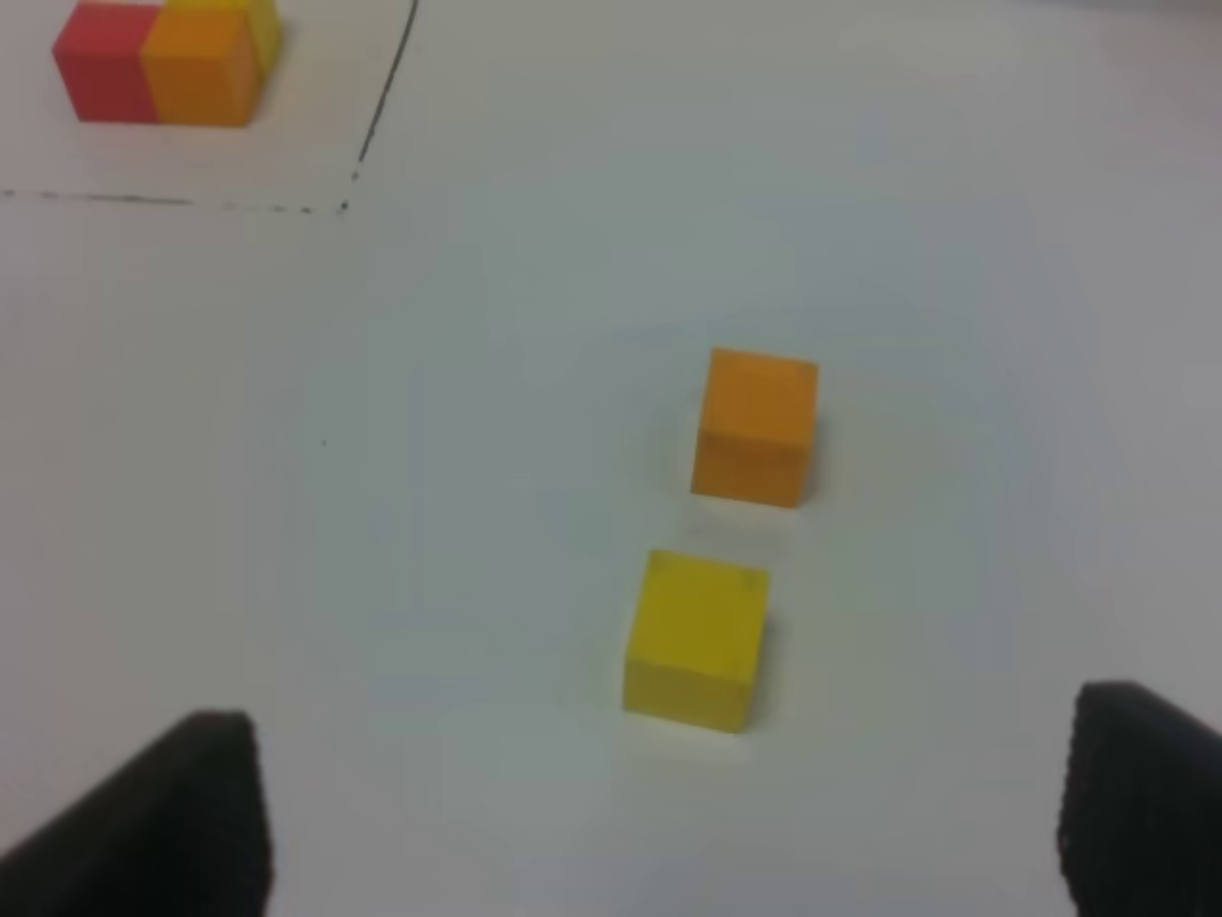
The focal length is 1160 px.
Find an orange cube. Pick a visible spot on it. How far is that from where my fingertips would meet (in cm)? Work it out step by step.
Where the fingertips would meet: pixel (639, 749), depth ≈ 12.0 cm
Orange cube: pixel (758, 425), depth ≈ 41.6 cm
Forward = object depth - fingertip depth = 41.6 - 12.0 = 29.6 cm
Right of the fingertips ≈ 4.9 cm
Down from the fingertips ≈ -4.2 cm
Straight-line distance = √(forward² + right² + down²) = √(29.6² + 4.9² + (-4.2)²) = 30.3 cm
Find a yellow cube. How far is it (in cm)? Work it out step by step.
Location: (695, 639)
Opposite edges: (679, 720), (713, 560)
Size in pixels = √((713 - 679)² + (720 - 560)²) = 164 px
Physical size ≈ 5.3 cm
Depth = focal length × physical size / size in pixels = 1160 × 5.3 / 164 = 37.5 cm
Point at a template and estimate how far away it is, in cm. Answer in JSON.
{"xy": [168, 60], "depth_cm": 56.4}
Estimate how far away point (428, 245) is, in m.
0.536
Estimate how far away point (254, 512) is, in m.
0.437
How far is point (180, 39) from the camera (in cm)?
57.0
